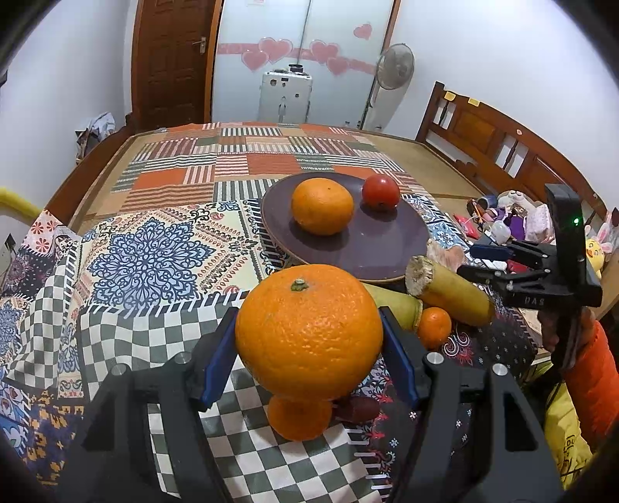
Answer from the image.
Question: distance from camera to the point at x=228, y=303?
Answer: 0.184 metres

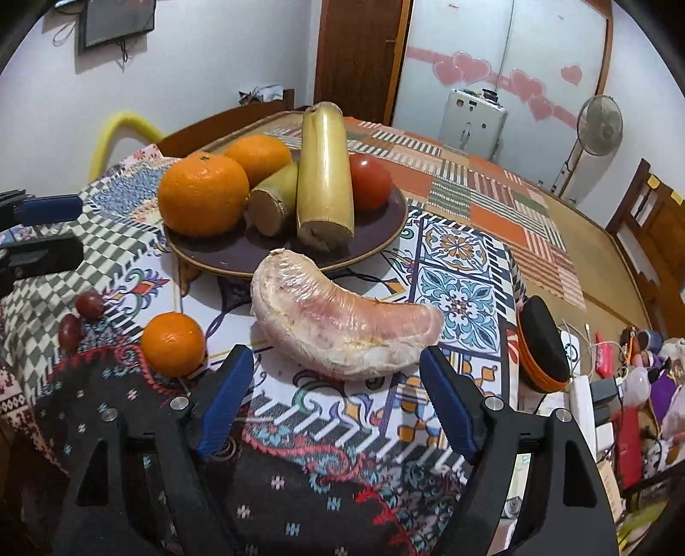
Question: distance from camera to the point at x=362, y=64?
Answer: 1.872 metres

